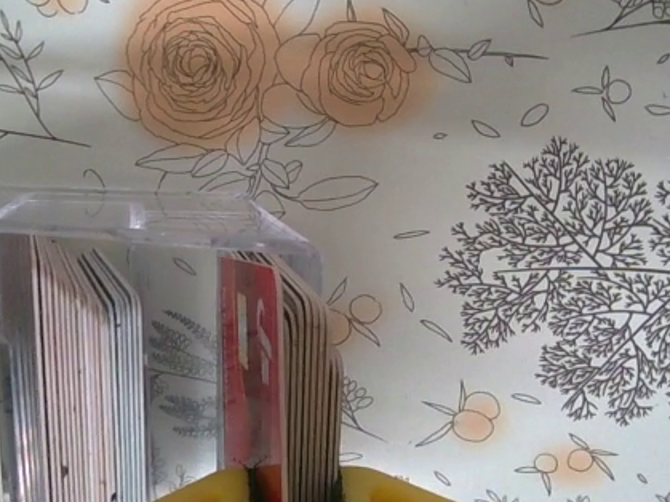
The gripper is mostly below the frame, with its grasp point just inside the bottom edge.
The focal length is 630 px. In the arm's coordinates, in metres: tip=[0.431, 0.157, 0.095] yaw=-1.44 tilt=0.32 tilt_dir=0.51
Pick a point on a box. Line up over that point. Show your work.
Box: pixel (90, 216)
Going straight down, the gripper lands at: (294, 499)
Error right in the picture ≈ -0.064 m
Error up in the picture ≈ 0.038 m
Picture right, in the arm's axes = (cos(yaw), sin(yaw)) = (cos(-1.44), sin(-1.44)) = (0.130, -0.991)
Picture up, in the arm's axes = (-sin(yaw), cos(yaw)) = (0.991, 0.130)
Move = error right · picture right + error up · picture up = -0.064 · (0.130, -0.991) + 0.038 · (0.991, 0.130) = (0.029, 0.068) m
Target = tip + move = (0.431, 0.157) + (0.029, 0.068) = (0.460, 0.225) m
Length of the move = √(0.029² + 0.068²) = 0.074 m
Lined up before the move (within 0.02 m)? 0.074 ≥ 0.02, so no
